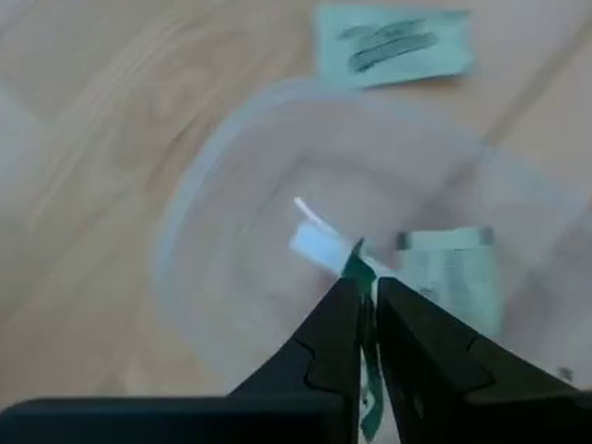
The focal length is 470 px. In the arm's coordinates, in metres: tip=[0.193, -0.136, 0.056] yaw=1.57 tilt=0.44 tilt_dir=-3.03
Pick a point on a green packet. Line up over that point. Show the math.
Green packet: at (384, 43)
Going straight down, the gripper lands at: (357, 276)
Offset right in the picture ≈ 0.012 m
Offset up in the picture ≈ 0.094 m
Picture right, in the arm's axes = (cos(yaw), sin(yaw)) = (cos(1.57), sin(1.57)) = (0.001, 1.000)
Picture up, in the arm's axes = (-sin(yaw), cos(yaw)) = (-1.000, 0.001)
Move = offset right · picture right + offset up · picture up = 0.012 · (0.001, 1.000) + 0.094 · (-1.000, 0.001) = (-0.094, 0.012) m
New position = tip + move = (0.193, -0.136) + (-0.094, 0.012) = (0.099, -0.124) m
Distance to move = √((-0.094)² + 0.012²) = 0.095 m
Lined up before the move (within 0.02 m)? 0.095 ≥ 0.02, so no
